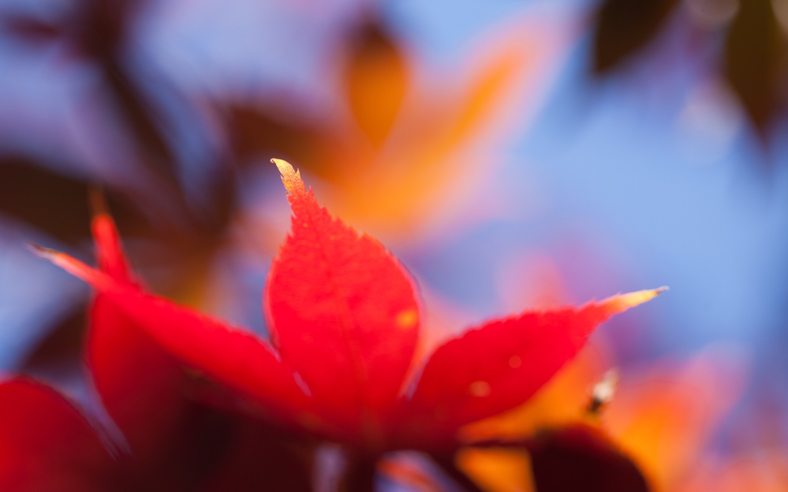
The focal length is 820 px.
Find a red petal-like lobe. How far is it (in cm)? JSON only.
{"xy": [341, 313], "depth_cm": 11.1}
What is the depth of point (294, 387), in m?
0.12
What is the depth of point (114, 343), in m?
0.12
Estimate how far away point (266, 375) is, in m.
0.12
